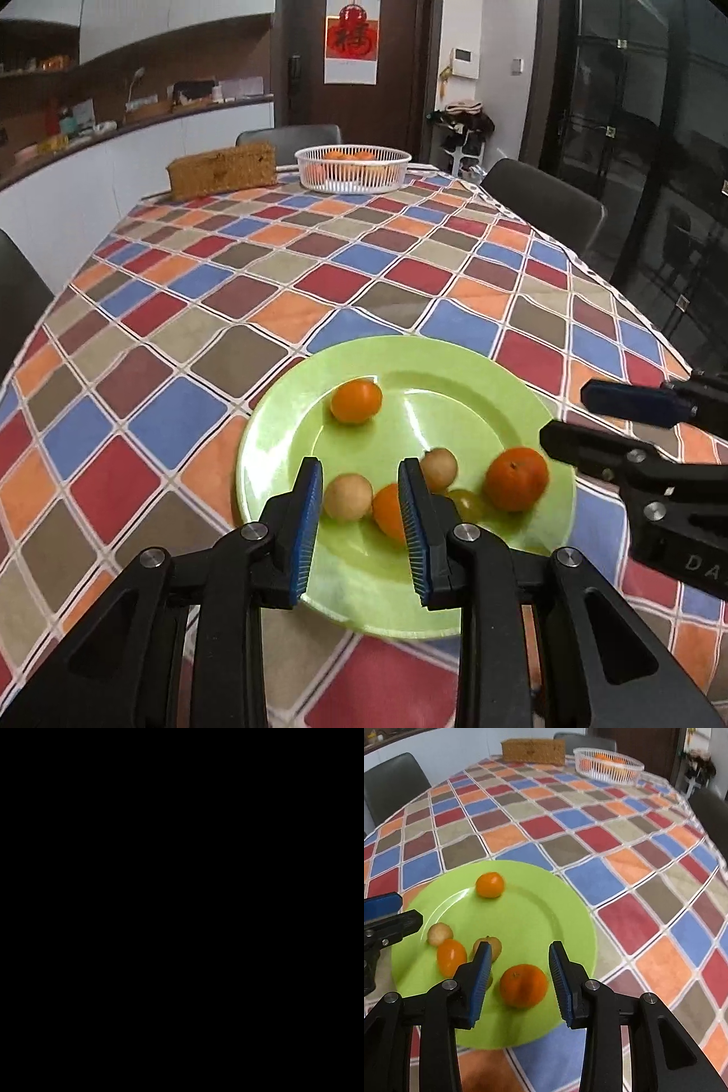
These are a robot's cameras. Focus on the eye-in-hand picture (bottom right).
Depth comparison between the checked multicolour tablecloth @ (583, 831) and the large round orange @ (523, 986): which is farther?
The checked multicolour tablecloth is deeper.
will need to grip the small round tangerine @ (490, 885), how wide is it
A rough figure will do.
The small round tangerine @ (490, 885): about 35 millimetres.
What is the distance between the camera and the small round tangerine @ (490, 885)? A rough figure will do.
Close to 232 millimetres.
Estimate, in the real 3D scene, the distance from the small round tangerine @ (490, 885) to the large round orange @ (523, 986). A rough figure will do.
Just about 125 millimetres.
